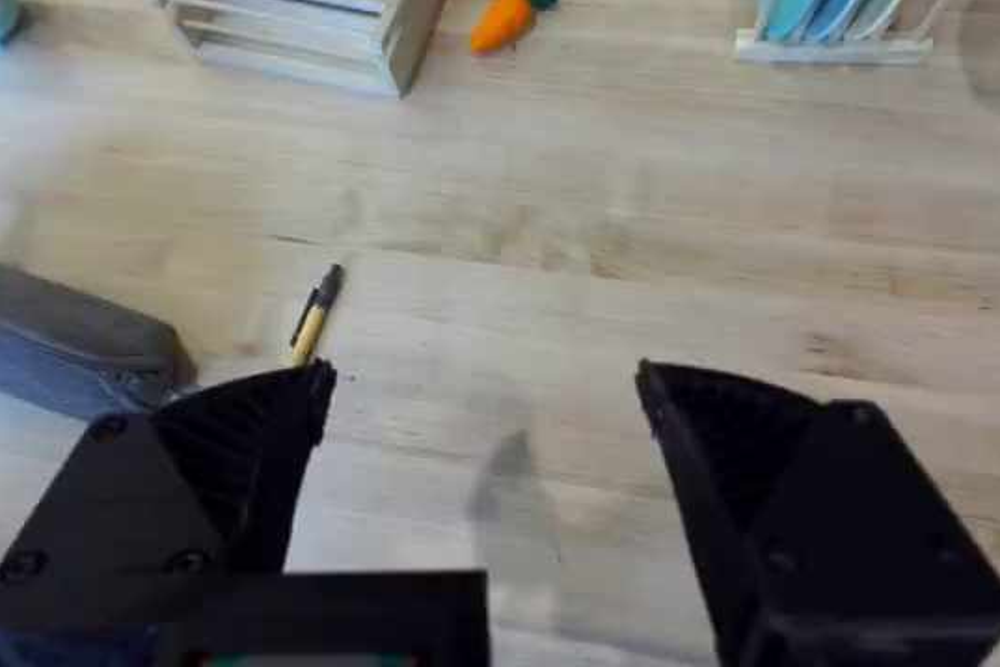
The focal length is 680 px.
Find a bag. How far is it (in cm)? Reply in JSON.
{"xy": [10, 330], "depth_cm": 41.1}
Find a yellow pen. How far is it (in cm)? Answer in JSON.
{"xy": [324, 293], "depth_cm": 47.4}
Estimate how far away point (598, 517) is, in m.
0.420
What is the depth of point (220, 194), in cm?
51.6
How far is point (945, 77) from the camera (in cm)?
47.3
